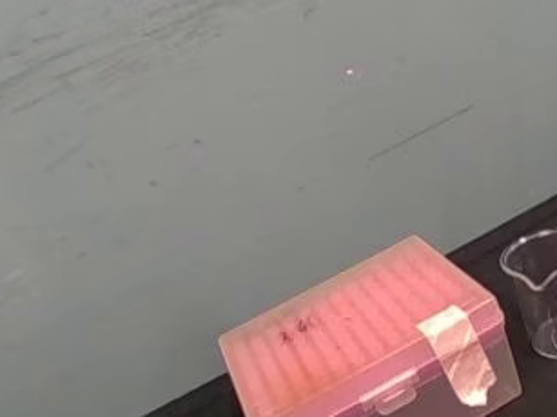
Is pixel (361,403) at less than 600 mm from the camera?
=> yep
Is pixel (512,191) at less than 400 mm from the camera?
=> nope
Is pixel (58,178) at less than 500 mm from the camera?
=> nope
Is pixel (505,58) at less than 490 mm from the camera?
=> nope
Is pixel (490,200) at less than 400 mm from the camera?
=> nope
